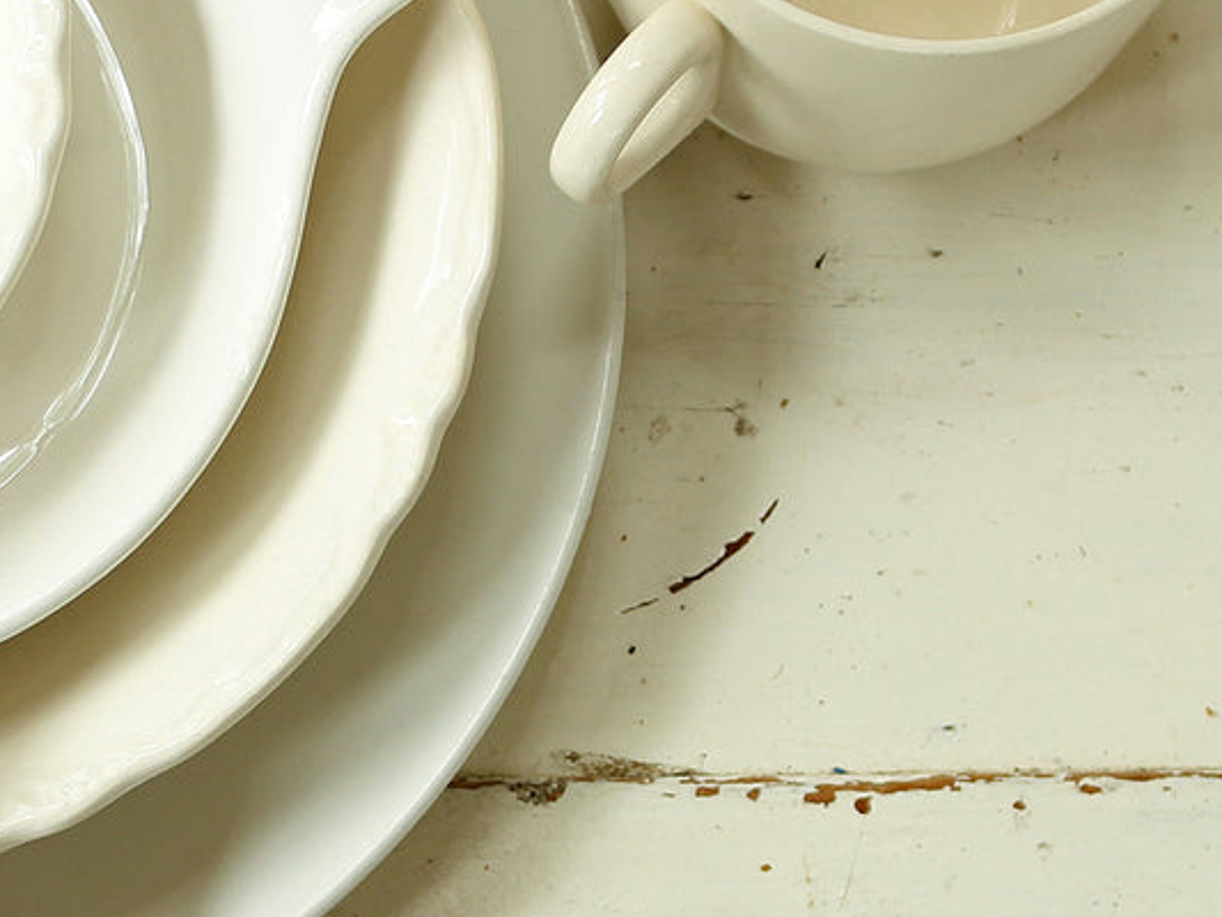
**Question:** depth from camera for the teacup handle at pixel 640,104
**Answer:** around 433 millimetres

